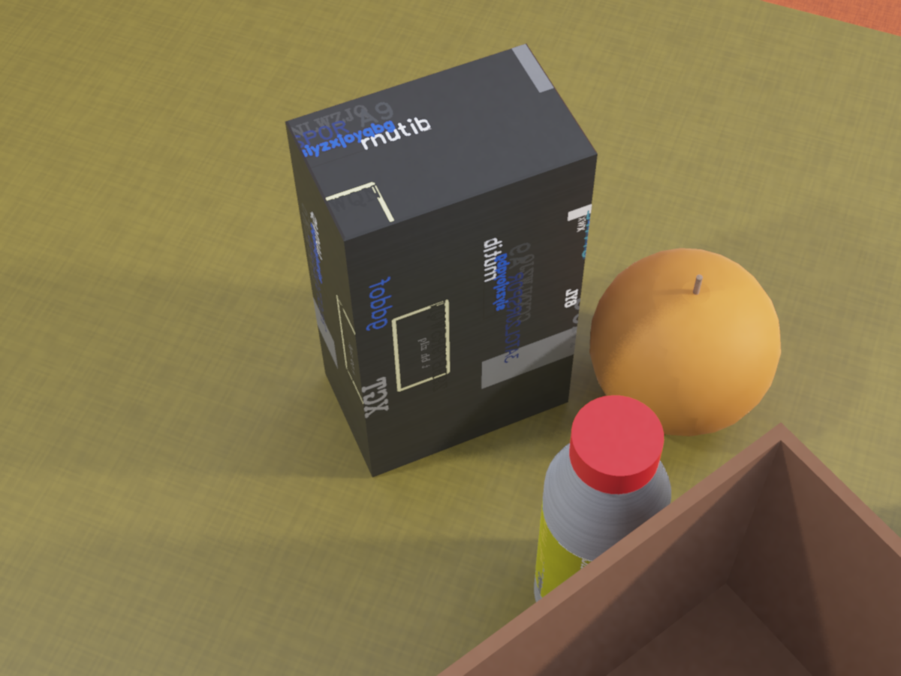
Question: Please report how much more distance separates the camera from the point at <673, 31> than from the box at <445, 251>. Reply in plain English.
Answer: Just about 25.2 cm.

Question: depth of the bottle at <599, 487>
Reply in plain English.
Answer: I'd estimate 45.6 cm.

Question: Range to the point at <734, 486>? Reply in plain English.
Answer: 46.4 cm or so.

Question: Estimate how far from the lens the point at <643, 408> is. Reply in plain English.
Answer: Estimated at 46.0 cm.

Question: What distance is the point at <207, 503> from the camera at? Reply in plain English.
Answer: Estimated at 58.3 cm.

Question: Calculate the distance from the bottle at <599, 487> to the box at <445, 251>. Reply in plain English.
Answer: 9.6 cm

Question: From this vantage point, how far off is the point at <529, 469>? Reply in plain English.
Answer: Somewhere near 59.1 cm.

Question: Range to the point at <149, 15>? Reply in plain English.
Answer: That's 74.2 cm.

